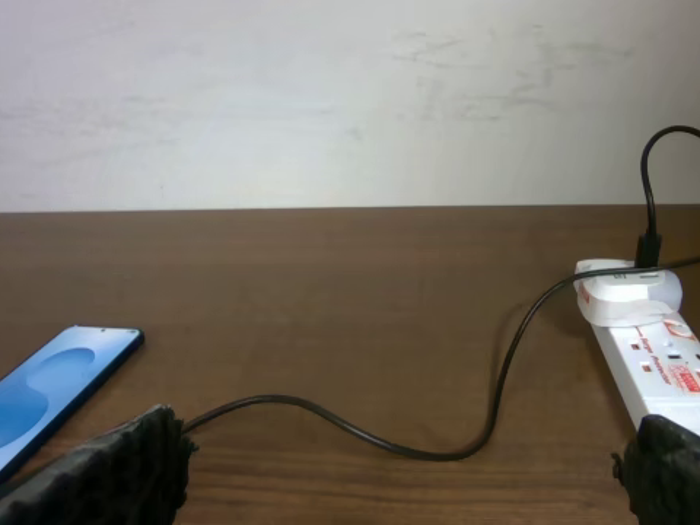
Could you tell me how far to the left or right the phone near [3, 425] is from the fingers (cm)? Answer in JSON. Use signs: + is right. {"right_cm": -26.8}
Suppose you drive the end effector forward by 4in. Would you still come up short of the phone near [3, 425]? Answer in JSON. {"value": true}
